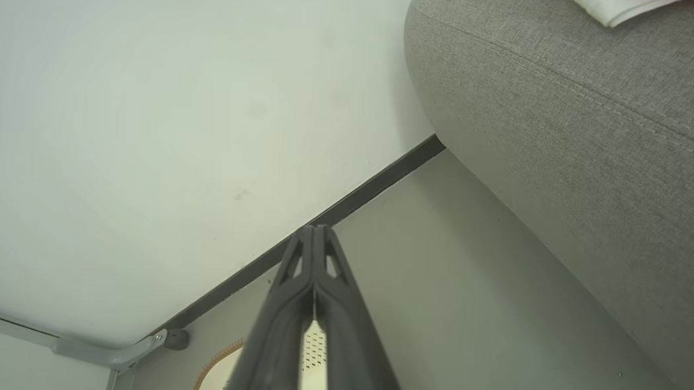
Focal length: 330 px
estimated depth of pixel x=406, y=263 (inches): 22.8
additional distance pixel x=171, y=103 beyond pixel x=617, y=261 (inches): 11.1
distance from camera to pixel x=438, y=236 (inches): 22.7
